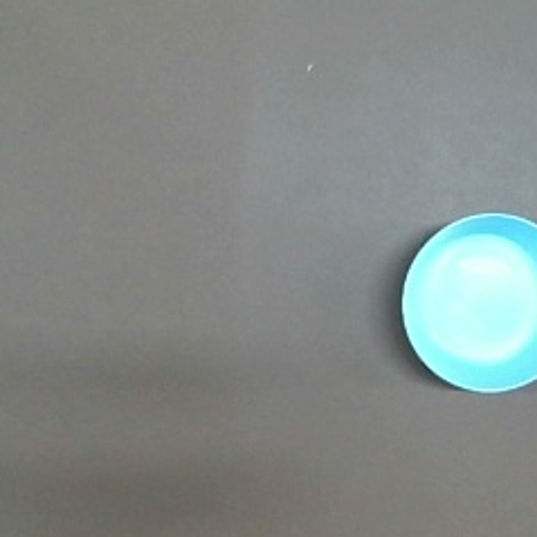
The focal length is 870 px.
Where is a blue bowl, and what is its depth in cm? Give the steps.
Position in the image: (490, 302)
Edge pixels: (492, 214), (492, 392)
Size in the image = 392 - 214 = 178 px
Actual size: about 12.4 cm
Distance from the camera = focal length * actual size / size in the image = 870 * 12.4 / 178 = 60.6 cm
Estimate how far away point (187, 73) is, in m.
0.608
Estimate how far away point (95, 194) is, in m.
0.616
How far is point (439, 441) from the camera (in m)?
0.640
